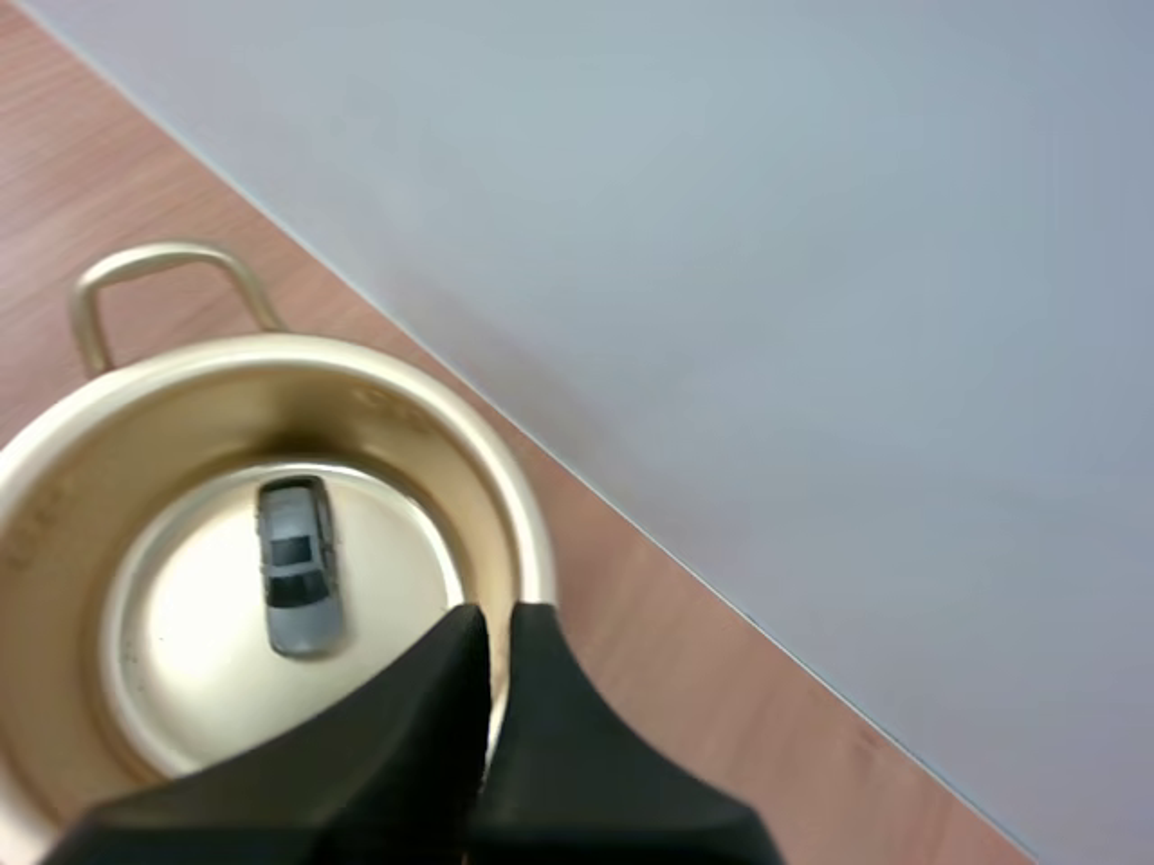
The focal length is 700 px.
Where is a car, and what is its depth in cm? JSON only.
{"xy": [294, 512], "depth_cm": 26.0}
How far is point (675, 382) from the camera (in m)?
0.219
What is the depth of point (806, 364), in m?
0.182
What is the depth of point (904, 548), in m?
0.206
